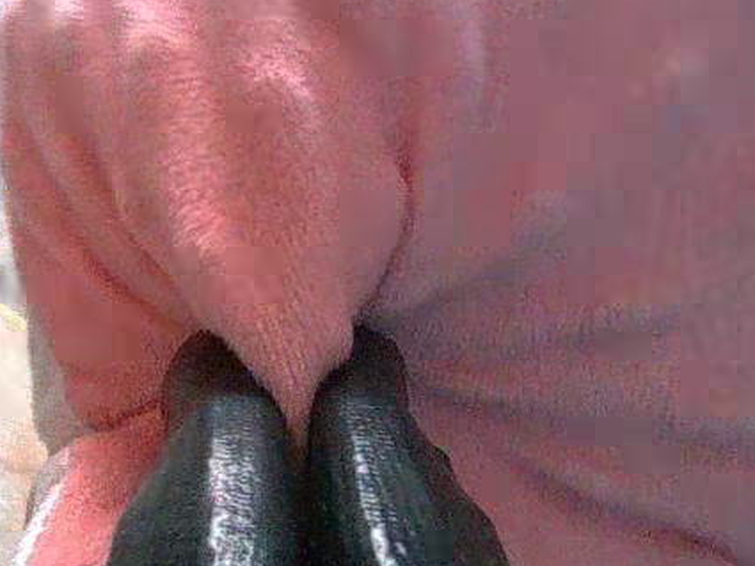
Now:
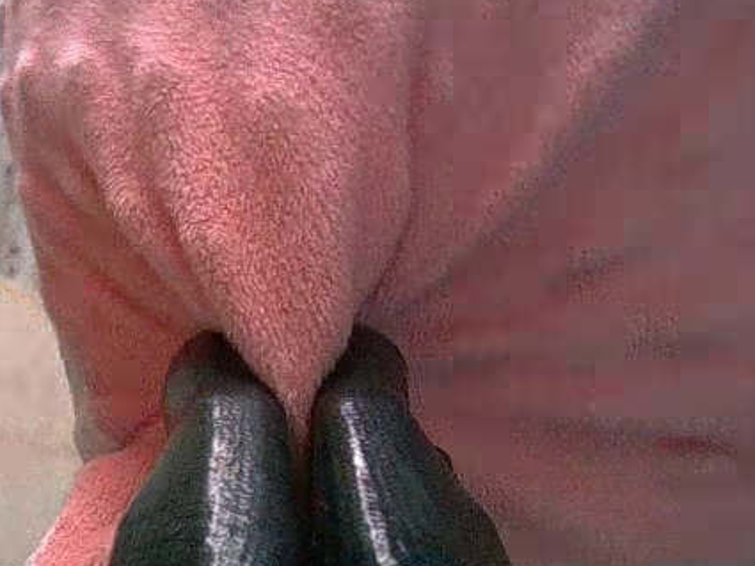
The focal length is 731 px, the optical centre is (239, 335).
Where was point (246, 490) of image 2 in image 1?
moved
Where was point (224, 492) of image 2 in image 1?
moved
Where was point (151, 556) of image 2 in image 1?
on the gripper
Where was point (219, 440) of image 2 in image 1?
moved
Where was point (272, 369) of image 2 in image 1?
moved
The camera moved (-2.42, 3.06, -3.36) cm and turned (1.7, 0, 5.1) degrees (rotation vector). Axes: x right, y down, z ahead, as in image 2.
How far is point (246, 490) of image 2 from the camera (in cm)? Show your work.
Same point in image 1: it moved, so can't triangulate
Depth ≈ 6.5 cm
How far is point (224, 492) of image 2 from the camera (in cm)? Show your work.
Same point in image 1: it moved, so can't triangulate
Depth ≈ 6.4 cm
